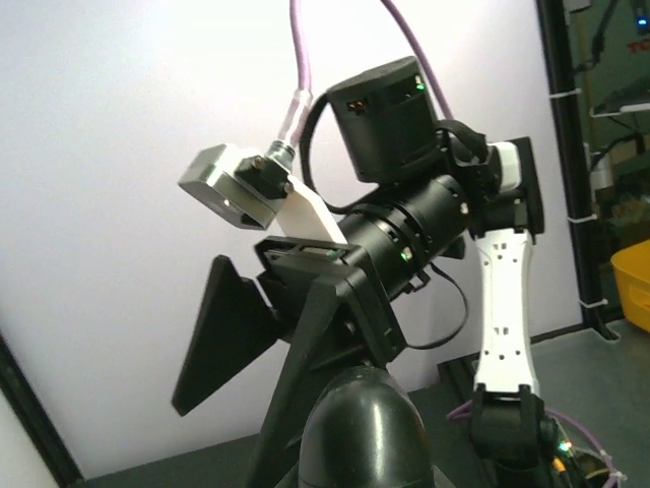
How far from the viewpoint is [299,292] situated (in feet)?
0.762

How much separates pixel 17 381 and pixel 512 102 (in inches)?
37.31

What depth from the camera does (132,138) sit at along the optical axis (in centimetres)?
70.1

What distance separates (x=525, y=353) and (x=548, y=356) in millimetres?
314

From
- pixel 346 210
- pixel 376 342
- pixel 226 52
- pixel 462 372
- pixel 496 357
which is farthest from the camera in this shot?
pixel 462 372

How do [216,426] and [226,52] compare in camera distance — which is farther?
[216,426]

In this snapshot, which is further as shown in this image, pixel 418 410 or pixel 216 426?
pixel 216 426

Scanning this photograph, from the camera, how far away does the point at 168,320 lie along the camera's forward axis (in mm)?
775

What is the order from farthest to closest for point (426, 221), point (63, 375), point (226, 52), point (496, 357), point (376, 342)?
1. point (63, 375)
2. point (226, 52)
3. point (496, 357)
4. point (426, 221)
5. point (376, 342)

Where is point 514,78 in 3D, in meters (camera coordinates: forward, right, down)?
(0.659, 0.294, -0.256)

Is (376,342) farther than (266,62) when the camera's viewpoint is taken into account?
No

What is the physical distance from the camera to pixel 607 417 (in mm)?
555

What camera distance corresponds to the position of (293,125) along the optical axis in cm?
21.8

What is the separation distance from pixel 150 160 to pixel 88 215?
0.447 ft

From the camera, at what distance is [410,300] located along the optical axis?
0.771m

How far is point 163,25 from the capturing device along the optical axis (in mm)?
659

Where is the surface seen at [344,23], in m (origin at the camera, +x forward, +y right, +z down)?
(0.649, 0.030, -0.323)

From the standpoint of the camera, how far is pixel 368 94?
0.236m

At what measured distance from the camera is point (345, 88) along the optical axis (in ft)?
0.787

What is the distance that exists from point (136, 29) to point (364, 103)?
56.2 centimetres

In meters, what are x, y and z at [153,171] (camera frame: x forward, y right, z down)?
(0.713, -0.263, -0.113)

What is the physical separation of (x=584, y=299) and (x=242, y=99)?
667mm

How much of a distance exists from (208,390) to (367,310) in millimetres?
135
